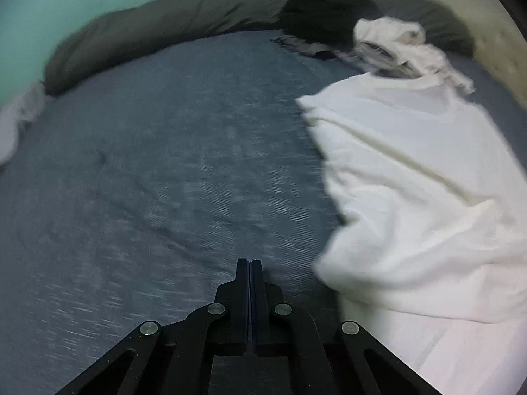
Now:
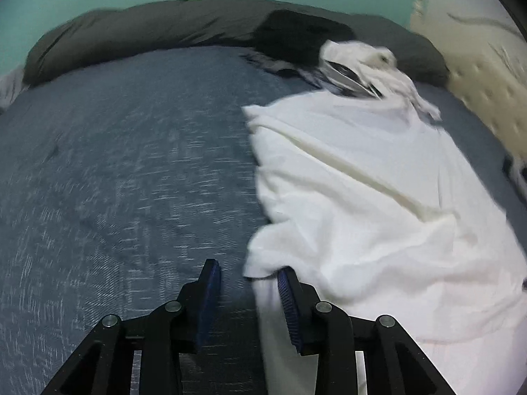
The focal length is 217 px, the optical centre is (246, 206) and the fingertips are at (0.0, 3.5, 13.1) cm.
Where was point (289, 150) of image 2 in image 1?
[353, 144]
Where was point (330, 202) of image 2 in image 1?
[393, 194]
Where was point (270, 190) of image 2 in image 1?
[340, 185]
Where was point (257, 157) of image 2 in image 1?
[321, 151]
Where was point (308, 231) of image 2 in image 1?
[378, 224]
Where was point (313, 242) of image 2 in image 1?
[383, 234]
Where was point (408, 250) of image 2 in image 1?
[458, 236]
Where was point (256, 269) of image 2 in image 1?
[336, 265]
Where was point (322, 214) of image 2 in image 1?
[388, 206]
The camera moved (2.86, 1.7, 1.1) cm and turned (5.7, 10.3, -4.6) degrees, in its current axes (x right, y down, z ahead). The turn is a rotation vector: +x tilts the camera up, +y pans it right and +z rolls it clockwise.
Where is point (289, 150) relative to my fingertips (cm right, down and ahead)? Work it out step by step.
In image 1: (353, 144)
Lens distortion: too large to triangulate
Estimated depth ≈ 19.1 cm
Right of the camera ≈ 4.0 cm
Down from the camera ≈ -5.1 cm
From the fingertips = (right, down, depth) − fingertips = (4.0, -5.1, 19.1) − (0.0, 3.5, 13.1) = (4.0, -8.6, 6.0) cm
If I closed now, would that point be between the fingertips? no
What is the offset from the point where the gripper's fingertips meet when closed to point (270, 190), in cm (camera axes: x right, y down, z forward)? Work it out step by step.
In image 1: (340, 185)
Lens distortion: too large to triangulate
Estimated depth ≈ 17.4 cm
Right of the camera = (x − centre x) × depth / focal length = (270 − 246) × 17.4 / 217 = 1.9 cm
Down from the camera = (y − centre y) × depth / focal length = (190 − 206) × 17.4 / 217 = -1.3 cm
From the fingertips = (right, down, depth) − fingertips = (1.9, -1.3, 17.4) − (0.0, 3.5, 13.1) = (1.9, -4.8, 4.3) cm
If I closed now, would that point be between the fingertips? no
